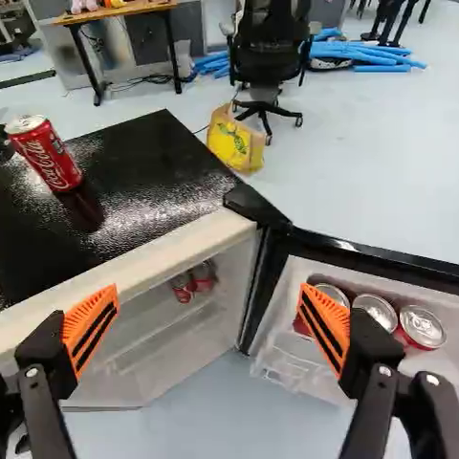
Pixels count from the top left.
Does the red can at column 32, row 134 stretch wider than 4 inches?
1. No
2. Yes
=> 1
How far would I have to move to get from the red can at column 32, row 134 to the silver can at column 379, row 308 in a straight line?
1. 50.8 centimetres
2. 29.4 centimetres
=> 1
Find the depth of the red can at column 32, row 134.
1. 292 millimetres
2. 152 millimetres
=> 1
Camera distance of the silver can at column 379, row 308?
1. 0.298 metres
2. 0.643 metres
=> 1
